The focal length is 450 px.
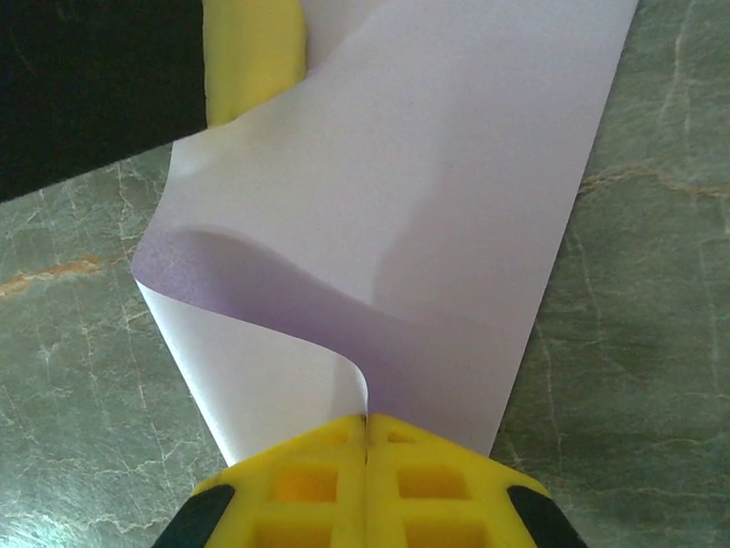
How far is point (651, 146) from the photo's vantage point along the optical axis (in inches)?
3.20

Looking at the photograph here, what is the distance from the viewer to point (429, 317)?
0.322ft

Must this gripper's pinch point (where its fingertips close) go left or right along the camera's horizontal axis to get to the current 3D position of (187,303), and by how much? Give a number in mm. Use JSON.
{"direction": "left", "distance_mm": 49}

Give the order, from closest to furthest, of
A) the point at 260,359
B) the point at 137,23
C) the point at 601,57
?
1. the point at 137,23
2. the point at 601,57
3. the point at 260,359

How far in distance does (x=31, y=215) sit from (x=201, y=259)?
0.068 metres

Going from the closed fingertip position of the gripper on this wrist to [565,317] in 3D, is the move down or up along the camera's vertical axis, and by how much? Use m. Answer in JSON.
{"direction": "up", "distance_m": 0.026}

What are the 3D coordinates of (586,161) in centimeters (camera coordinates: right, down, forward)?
(4.2, -2.1, 8.5)

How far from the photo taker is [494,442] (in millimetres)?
98

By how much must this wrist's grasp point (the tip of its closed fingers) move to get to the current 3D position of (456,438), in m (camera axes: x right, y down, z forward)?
(0.019, 0.003, 0.007)

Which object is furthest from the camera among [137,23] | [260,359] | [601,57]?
[260,359]

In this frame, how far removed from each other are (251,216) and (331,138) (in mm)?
28

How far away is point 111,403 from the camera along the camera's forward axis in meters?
0.137

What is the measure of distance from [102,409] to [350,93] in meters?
0.122

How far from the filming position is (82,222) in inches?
5.20

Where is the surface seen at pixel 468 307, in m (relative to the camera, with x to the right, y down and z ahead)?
(0.021, 0.008, 0.095)

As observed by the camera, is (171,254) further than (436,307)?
Yes

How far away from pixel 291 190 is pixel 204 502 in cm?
6.8

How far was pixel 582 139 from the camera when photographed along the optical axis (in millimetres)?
85

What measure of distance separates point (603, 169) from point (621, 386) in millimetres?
43

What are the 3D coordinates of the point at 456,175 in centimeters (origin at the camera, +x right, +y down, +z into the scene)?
(1.8, -2.0, 9.3)

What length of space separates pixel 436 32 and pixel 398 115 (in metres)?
0.018

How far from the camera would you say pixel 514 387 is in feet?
0.312

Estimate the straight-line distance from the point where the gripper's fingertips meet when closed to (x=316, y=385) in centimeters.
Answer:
2.1

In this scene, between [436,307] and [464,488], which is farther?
[436,307]

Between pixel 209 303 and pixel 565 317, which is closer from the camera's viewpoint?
pixel 565 317

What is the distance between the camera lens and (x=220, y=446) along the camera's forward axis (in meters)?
0.121

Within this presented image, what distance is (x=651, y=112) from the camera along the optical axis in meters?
0.081
